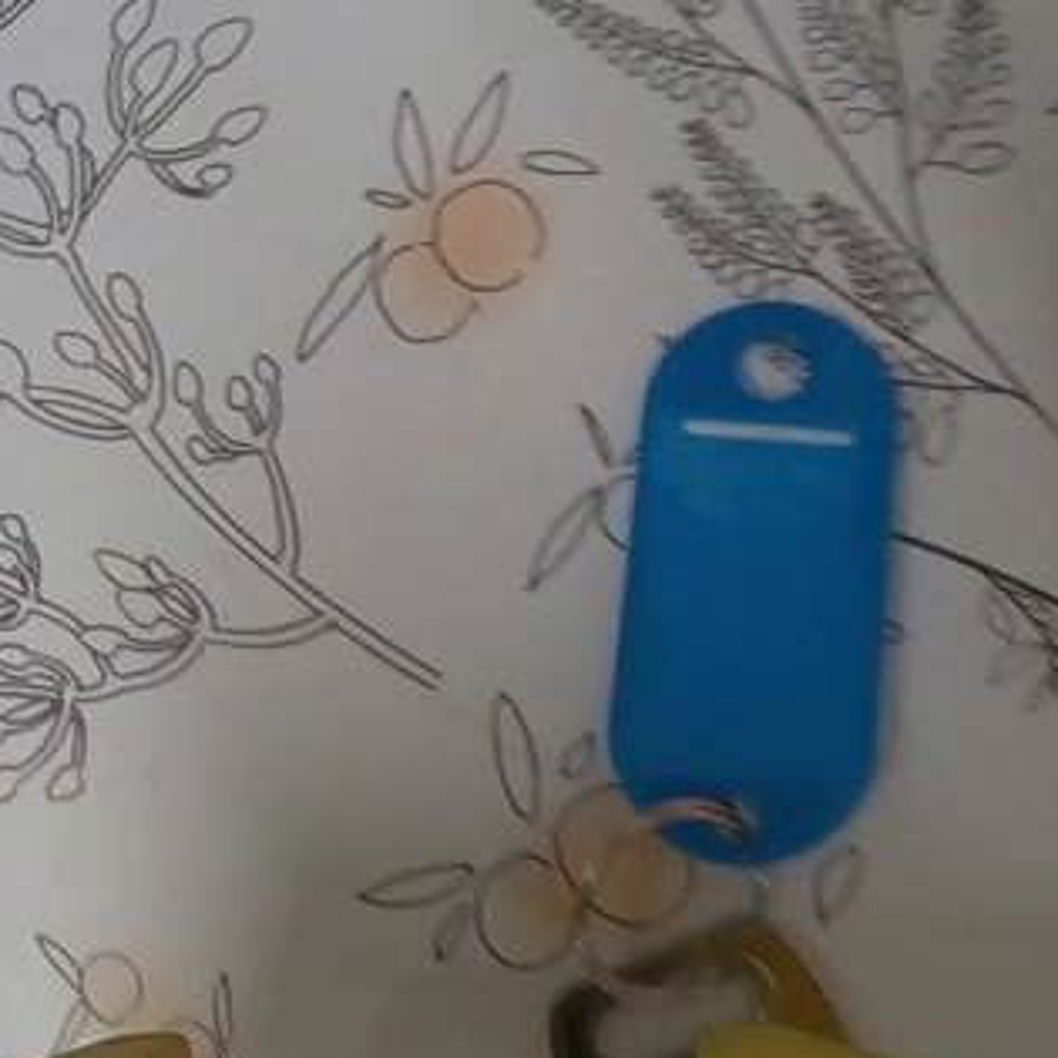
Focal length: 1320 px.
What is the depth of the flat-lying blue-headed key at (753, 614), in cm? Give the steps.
Real size ≈ 5.0 cm
Endpoints: (731, 862), (782, 304)
Apparent size = √((782 - 731)² + (862 - 304)²) = 560 px
Depth = focal length · real size / apparent size = 1320 · 5.0 / 560 = 11.8 cm
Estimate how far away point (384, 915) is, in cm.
11.7
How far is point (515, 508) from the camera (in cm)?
11.9
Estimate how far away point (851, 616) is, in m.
0.112
